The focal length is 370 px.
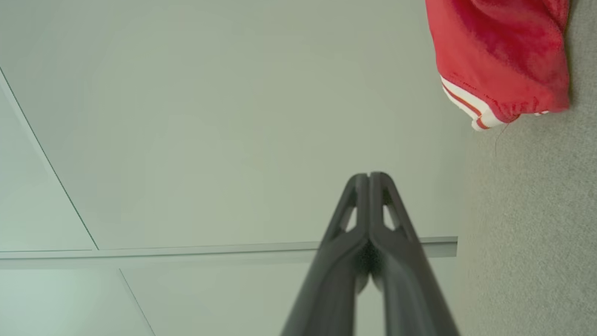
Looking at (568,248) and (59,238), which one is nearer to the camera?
(568,248)

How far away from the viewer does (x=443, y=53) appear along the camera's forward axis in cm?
23.4

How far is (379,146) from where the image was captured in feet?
1.66

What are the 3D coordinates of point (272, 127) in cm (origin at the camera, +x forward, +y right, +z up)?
(51.7, -3.4, 5.7)

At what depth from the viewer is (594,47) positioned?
0.517 feet

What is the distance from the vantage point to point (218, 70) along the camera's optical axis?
48.9 centimetres

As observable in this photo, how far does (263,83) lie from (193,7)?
120mm

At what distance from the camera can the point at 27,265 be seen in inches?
28.86

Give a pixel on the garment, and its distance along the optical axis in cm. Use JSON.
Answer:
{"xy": [496, 0], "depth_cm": 18.2}

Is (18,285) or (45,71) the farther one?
(18,285)

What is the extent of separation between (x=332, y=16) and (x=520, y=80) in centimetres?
29.4

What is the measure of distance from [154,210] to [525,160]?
1.803 ft

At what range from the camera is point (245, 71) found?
1.589 feet

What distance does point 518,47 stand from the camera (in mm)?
185

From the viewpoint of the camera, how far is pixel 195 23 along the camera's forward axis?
46.3 cm

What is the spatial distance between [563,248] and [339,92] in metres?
0.34

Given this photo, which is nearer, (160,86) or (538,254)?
(538,254)

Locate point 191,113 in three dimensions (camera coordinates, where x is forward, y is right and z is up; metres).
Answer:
(0.527, -0.143, 0.075)
